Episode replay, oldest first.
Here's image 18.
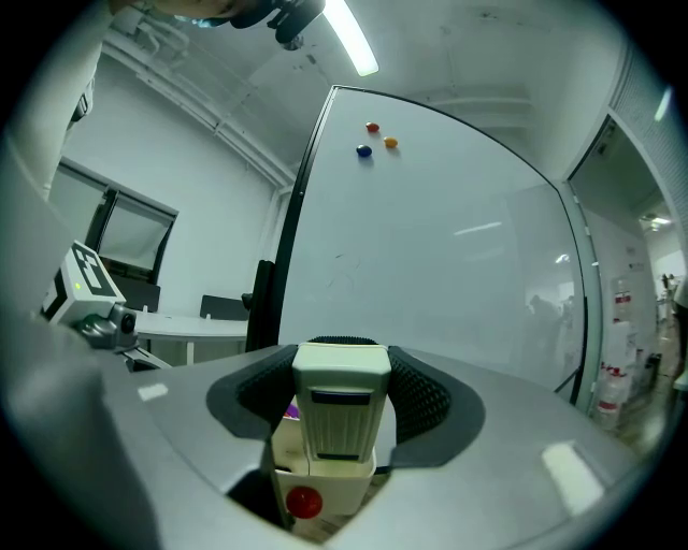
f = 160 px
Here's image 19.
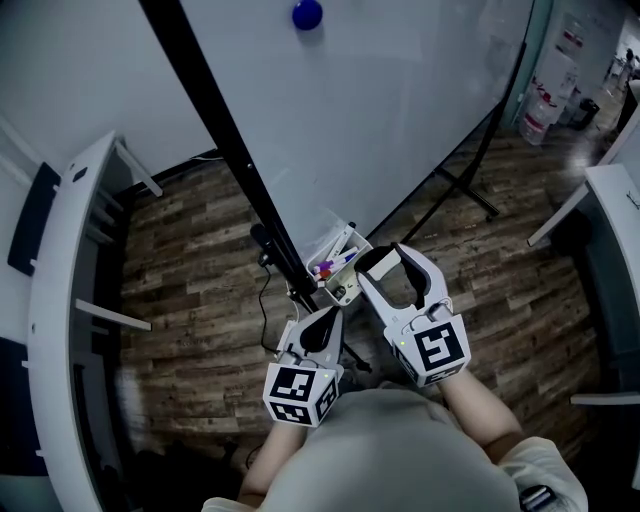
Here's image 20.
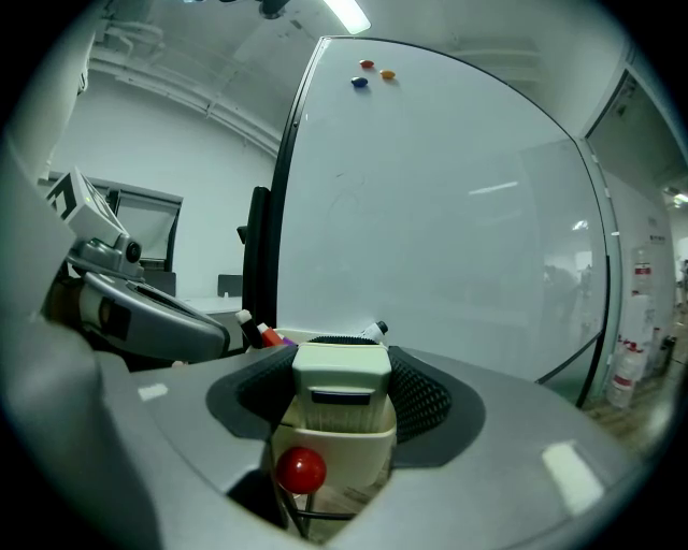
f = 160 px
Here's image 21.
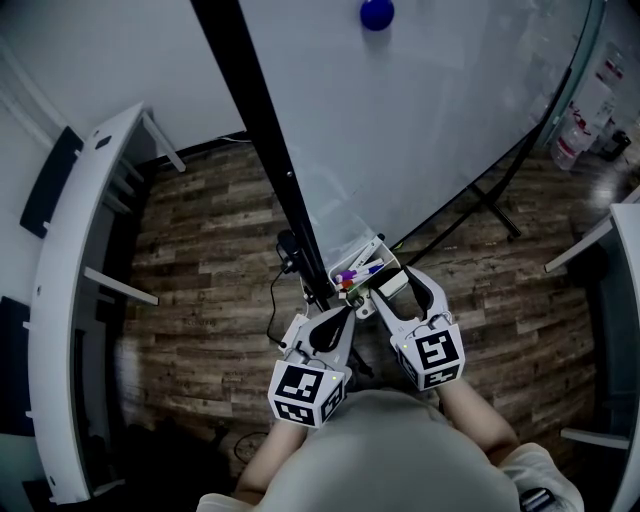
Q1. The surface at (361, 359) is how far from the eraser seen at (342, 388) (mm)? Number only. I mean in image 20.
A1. 18

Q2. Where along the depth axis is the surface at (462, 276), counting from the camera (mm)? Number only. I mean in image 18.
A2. 237

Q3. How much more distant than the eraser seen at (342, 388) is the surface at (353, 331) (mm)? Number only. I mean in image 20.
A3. 100

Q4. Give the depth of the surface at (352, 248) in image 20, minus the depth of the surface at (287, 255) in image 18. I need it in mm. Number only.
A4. -38

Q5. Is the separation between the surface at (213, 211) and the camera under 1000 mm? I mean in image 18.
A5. nope

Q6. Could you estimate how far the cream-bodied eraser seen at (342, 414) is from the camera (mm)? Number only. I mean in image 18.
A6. 74

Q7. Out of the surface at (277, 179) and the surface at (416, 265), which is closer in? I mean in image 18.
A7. surface at (416, 265)

